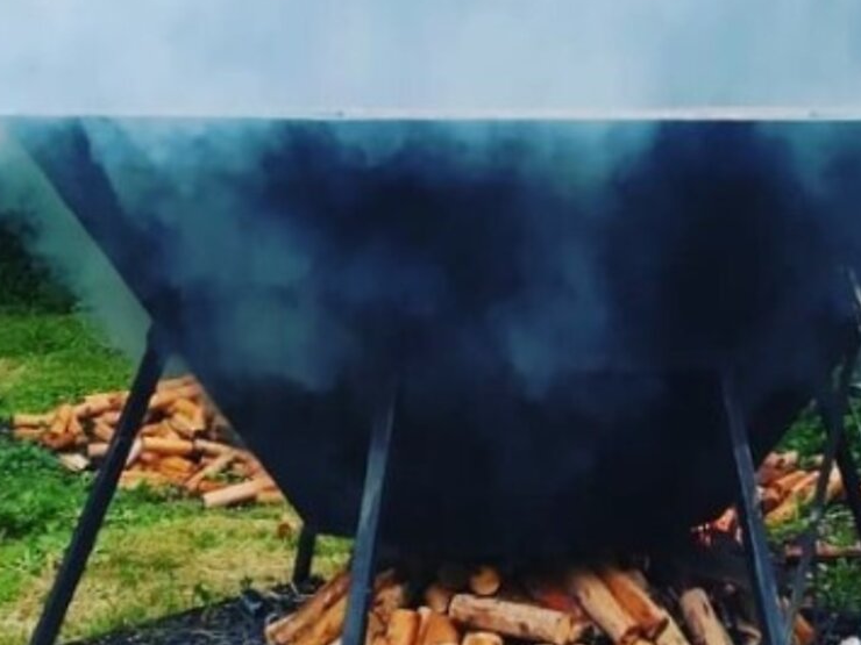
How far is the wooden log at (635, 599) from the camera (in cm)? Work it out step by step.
Edge pixels: (610, 567), (660, 634)
Real size ≈ 23.3 cm
Size in pixels = √((660 - 610)² + (634 - 567)²) = 84 px
Focal length ≈ 1540 px
Depth = focal length · real size / size in pixels = 1540 · 23.3 / 84 = 427.2 cm
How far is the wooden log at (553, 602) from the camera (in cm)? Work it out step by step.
Edge pixels: (528, 582), (584, 632)
Real size ≈ 21.2 cm
Size in pixels = √((584 - 528)² + (632 - 582)²) = 75 px
Depth = focal length · real size / size in pixels = 1540 · 21.2 / 75 = 435.3 cm
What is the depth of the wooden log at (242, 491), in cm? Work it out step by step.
Edge pixels: (202, 499), (278, 489)
Real size ≈ 36.9 cm
Size in pixels = √((278 - 202)² + (499 - 489)²) = 77 px
Depth = focal length · real size / size in pixels = 1540 · 36.9 / 77 = 738.0 cm
